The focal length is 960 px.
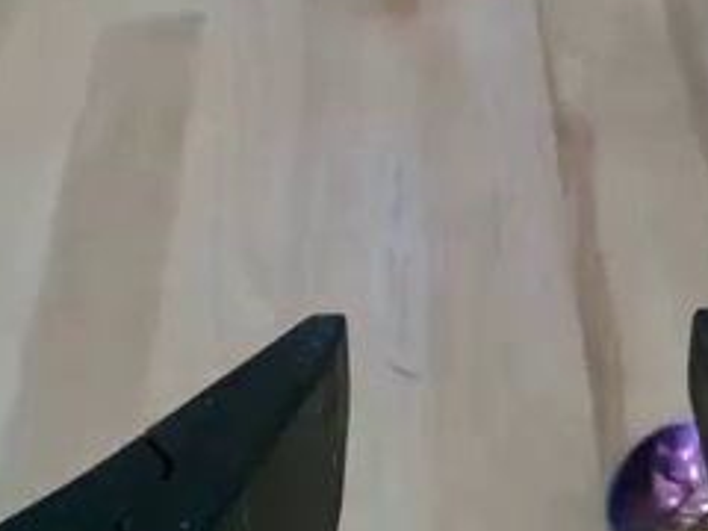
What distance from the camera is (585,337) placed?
285 mm

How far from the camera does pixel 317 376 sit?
0.09 m

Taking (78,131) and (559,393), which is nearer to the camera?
(559,393)

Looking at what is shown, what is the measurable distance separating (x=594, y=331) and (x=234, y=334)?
11.5cm

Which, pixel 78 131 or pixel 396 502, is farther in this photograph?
pixel 78 131

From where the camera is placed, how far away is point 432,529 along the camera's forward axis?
0.27m

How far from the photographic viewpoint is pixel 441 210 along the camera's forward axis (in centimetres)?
32.2

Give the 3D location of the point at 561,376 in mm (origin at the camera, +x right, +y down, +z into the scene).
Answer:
(62, 32, 281)

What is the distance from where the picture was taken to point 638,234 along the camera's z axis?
0.30 metres

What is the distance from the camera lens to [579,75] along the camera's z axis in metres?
0.34

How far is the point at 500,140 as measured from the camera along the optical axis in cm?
33.1

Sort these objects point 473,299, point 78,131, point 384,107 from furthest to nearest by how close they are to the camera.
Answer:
point 78,131 > point 384,107 > point 473,299

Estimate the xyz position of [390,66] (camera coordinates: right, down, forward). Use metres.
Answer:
(0.015, -0.077, 0.362)

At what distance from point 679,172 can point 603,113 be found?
3.6 cm

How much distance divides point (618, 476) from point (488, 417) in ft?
0.15

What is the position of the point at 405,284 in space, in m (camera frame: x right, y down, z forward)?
(0.017, 0.006, 0.311)

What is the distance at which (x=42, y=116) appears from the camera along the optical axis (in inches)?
15.57

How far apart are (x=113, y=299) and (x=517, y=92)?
6.27 inches

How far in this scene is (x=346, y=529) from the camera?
275mm

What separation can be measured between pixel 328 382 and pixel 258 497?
21 mm

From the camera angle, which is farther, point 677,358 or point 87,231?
point 87,231

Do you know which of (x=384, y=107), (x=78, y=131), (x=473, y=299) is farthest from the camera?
(x=78, y=131)
